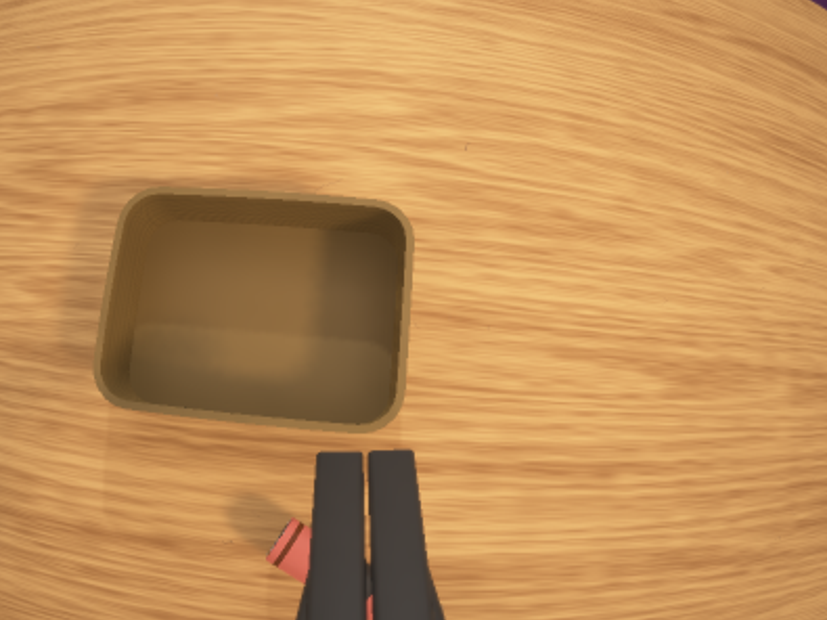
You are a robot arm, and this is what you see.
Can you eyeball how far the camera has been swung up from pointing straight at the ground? 14 deg.
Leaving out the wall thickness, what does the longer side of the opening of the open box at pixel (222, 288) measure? 7.7 centimeters.
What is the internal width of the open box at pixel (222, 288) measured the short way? 5.6 centimeters.
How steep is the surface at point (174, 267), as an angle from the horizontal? 0 deg.
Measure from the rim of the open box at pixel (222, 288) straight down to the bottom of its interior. 2.0 centimeters.
